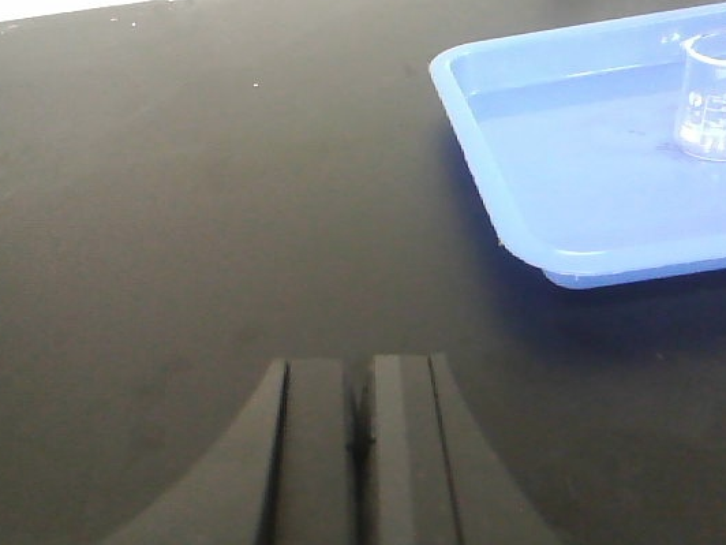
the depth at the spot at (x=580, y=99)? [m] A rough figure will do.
0.45
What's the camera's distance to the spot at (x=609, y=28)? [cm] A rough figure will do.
46
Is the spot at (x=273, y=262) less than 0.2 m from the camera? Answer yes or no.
no
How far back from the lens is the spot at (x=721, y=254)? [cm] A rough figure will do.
28
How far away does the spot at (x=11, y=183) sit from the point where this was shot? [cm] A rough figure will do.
47
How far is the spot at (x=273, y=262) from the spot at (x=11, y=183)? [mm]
233
